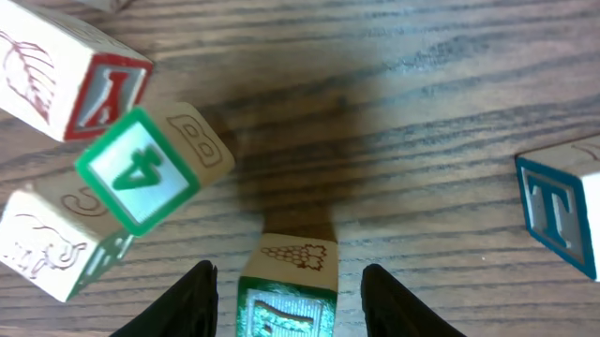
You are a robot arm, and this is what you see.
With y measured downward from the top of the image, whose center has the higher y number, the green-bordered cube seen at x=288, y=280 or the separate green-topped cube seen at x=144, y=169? The green-bordered cube.
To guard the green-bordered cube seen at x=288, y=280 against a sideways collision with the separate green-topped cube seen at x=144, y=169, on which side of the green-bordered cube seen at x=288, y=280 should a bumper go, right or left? Left.
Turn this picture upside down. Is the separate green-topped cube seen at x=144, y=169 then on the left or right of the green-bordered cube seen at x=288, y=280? Right.
